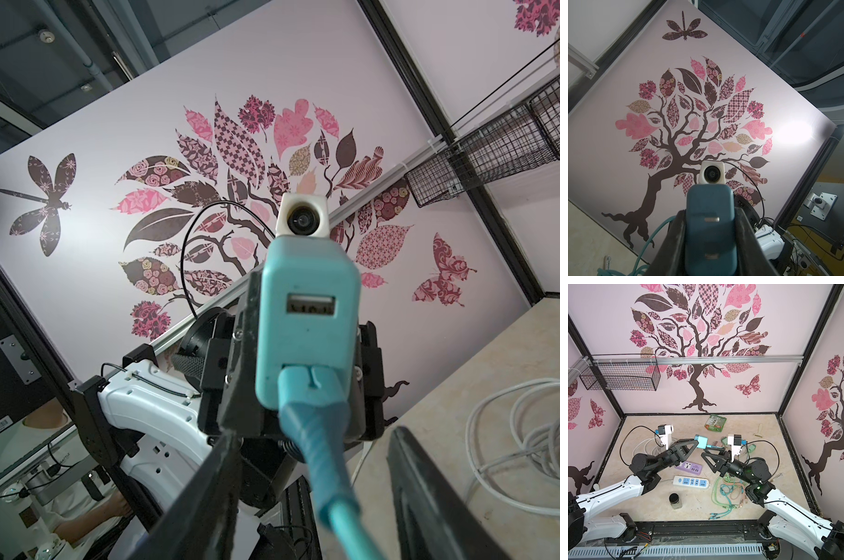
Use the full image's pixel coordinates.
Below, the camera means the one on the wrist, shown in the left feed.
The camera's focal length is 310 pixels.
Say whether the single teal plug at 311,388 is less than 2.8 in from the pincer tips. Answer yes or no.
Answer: yes
